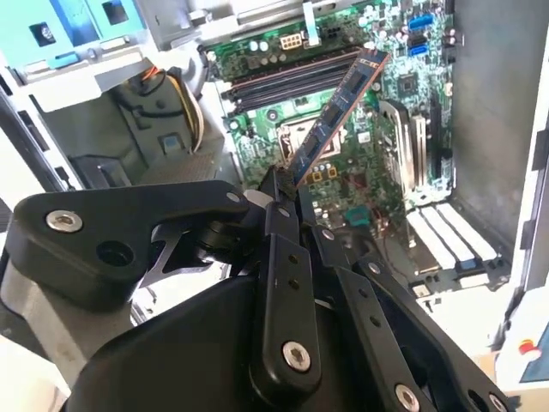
So how far away from us is the surface at <329, 168> in this picture?
A) 21 centimetres
B) 40 centimetres
C) 11 centimetres
B

What's the difference between how far the surface at <422, 36> is and how far the surface at <122, 309> is from the camera?
A) 50 centimetres
B) 26 centimetres
C) 94 centimetres
B

From where the camera is, is the surface at <447, 111> the more distant one compared to the surface at <389, 349>?
A) No
B) Yes
B

From this vantage point, how far off is the surface at <290, 125>?
A) 153 centimetres
B) 75 centimetres
C) 18 centimetres
D) 37 centimetres
D

Quick sanity check: the surface at <498, 237> more than 20 centimetres out from the camera?
A) No
B) Yes
B

